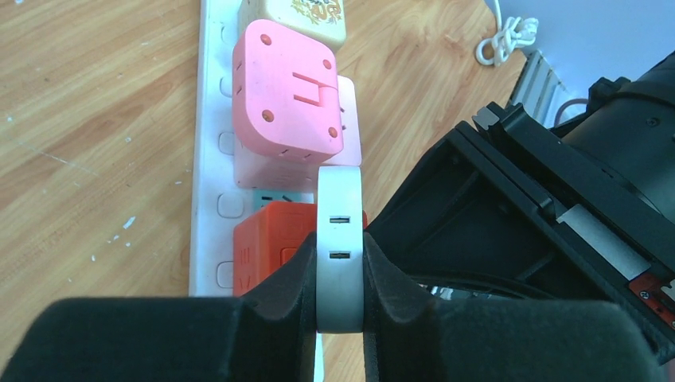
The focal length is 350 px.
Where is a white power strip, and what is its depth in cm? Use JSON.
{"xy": [226, 203], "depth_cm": 20.8}
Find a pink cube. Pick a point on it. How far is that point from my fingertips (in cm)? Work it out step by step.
Where the fingertips would meet: pixel (342, 237), depth ≈ 14.9 cm
Pink cube: pixel (286, 122), depth ≈ 15.6 cm
Forward = object depth - fingertip depth = 15.6 - 14.9 = 0.7 cm
Right of the fingertips ≈ -2.5 cm
Down from the fingertips ≈ -5.1 cm
Total distance = √(forward² + right² + down²) = √(0.7² + (-2.5)² + (-5.1)²) = 5.7 cm
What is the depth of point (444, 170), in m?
0.16
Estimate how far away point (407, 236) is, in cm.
15.7
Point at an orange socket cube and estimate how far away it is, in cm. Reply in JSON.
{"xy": [271, 235], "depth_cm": 16.3}
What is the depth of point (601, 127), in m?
0.12
